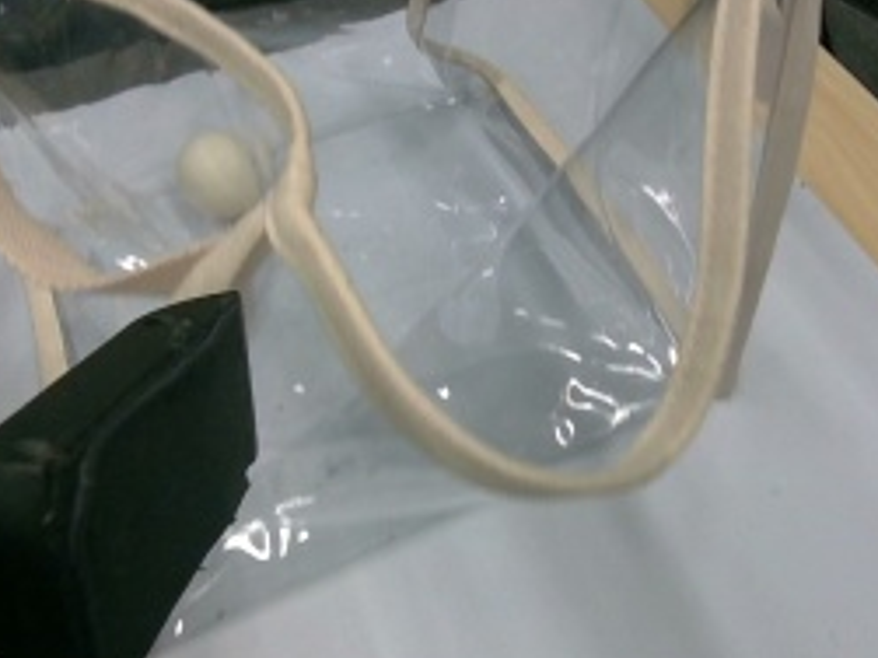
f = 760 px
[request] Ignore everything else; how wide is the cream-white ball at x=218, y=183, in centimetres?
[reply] 4cm
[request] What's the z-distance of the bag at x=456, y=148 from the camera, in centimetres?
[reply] 39cm
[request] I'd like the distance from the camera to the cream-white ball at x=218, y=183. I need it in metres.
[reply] 0.37m
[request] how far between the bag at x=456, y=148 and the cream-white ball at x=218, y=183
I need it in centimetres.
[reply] 12cm
